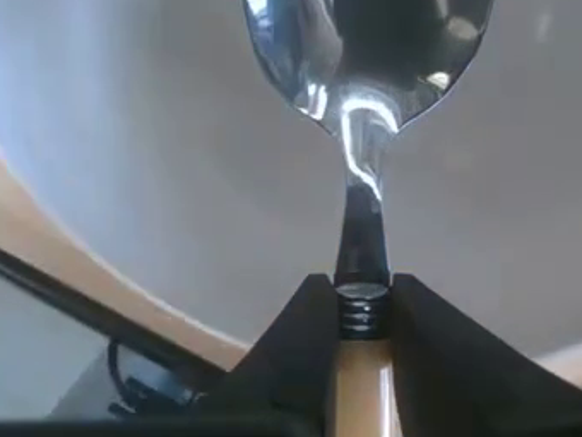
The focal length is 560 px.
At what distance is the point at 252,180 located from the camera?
21.0cm

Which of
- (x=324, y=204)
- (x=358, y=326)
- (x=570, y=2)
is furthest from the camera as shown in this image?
(x=324, y=204)

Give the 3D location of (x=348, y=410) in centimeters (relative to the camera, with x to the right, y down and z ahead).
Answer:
(1.1, 3.6, 10.3)

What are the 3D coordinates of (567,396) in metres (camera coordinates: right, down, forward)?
(0.031, 0.020, 0.061)

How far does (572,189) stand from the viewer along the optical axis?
0.163m

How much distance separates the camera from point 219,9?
18.4 centimetres

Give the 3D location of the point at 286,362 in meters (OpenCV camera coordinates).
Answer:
(0.000, 0.018, 0.069)

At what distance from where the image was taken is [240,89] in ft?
0.660

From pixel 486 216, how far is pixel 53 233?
23.3cm

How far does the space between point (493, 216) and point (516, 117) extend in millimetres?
32

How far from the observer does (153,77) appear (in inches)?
7.84

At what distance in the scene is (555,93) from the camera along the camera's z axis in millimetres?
158

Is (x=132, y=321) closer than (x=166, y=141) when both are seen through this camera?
No

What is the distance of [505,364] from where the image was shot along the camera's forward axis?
0.225 ft

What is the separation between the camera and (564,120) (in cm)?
16.0

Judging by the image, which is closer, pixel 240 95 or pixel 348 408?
pixel 348 408

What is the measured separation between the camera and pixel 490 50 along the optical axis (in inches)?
6.32

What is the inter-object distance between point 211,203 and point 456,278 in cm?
9.2

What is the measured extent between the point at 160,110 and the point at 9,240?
0.181 m

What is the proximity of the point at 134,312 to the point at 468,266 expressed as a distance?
0.220 m

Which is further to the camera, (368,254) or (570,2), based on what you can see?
(570,2)

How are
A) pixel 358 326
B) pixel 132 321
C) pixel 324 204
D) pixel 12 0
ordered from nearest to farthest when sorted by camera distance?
pixel 358 326, pixel 12 0, pixel 324 204, pixel 132 321
